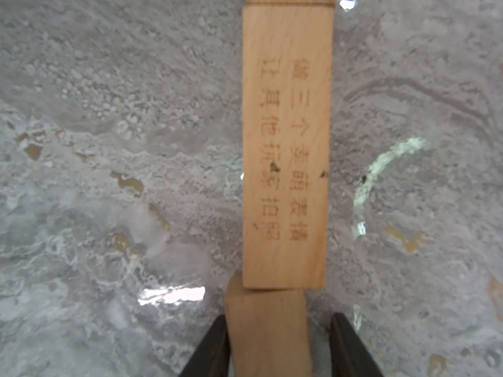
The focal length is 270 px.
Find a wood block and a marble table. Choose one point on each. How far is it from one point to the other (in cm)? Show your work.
Wood block: at (267, 356), depth ≈ 8.1 cm
Marble table: at (60, 150), depth ≈ 9.1 cm
Offset across the image ≈ 9.2 cm
Depth offset = 9.1 − 8.1 = 1.0 cm
Total distance = √(offset across the image² + depth offset²) = √(9.2² + 1.0²) = 9.3 cm
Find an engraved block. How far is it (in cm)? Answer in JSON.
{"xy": [285, 150], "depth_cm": 7.6}
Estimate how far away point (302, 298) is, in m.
0.081
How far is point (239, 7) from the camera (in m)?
0.085
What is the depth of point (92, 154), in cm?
9.1
